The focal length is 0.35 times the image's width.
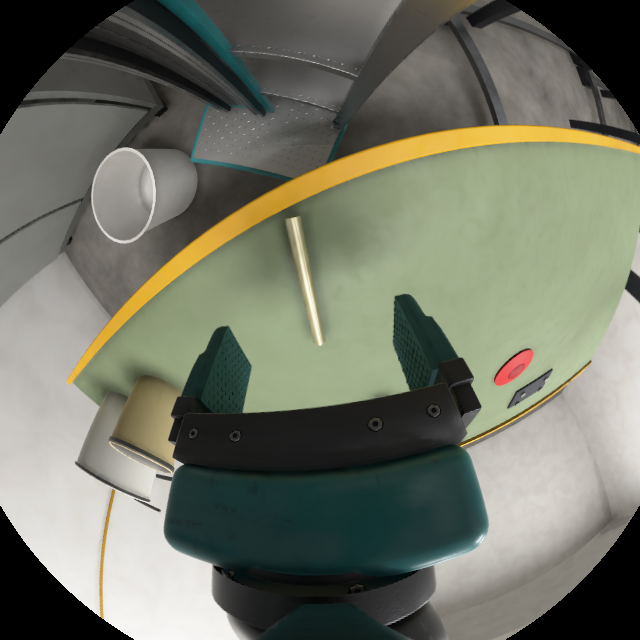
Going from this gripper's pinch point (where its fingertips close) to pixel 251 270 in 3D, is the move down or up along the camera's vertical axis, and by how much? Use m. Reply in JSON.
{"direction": "up", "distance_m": 0.052}

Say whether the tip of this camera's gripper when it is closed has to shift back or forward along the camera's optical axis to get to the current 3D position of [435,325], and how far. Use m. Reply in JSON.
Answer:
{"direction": "back", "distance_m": 0.040}

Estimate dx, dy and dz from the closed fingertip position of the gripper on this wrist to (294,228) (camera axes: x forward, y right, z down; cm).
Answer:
(2.0, -1.5, -7.5)

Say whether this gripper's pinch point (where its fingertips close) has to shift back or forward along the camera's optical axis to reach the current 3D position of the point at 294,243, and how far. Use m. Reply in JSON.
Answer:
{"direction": "forward", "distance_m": 0.028}

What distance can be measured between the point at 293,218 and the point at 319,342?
122mm

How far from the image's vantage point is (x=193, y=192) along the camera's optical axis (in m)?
0.791

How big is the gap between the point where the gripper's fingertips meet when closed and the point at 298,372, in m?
0.149

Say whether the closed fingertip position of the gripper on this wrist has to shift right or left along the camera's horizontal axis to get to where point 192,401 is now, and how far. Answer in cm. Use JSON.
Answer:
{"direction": "left", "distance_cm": 5.2}

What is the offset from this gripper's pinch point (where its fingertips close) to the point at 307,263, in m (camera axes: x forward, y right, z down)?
(0.040, -0.006, -0.054)

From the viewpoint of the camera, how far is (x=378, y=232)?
16.6cm

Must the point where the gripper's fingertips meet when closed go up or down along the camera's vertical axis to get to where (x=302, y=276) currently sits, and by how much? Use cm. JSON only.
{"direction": "up", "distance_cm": 4.4}

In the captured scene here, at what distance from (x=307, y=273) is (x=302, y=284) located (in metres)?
0.011

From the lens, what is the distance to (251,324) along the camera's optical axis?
8.63 inches

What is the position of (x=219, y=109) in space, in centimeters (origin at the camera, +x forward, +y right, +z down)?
(45.5, -33.9, -71.0)

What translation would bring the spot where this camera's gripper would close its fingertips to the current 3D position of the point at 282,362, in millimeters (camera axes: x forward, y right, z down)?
(124, -41, 41)

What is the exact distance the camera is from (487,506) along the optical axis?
2.528 meters

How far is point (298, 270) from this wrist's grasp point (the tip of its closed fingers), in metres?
0.066

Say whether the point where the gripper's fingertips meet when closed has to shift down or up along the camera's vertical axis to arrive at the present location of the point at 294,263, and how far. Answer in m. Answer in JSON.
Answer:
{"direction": "up", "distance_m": 0.056}

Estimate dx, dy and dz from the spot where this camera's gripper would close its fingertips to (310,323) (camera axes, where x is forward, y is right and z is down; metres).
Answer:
(0.077, -0.006, -0.006)
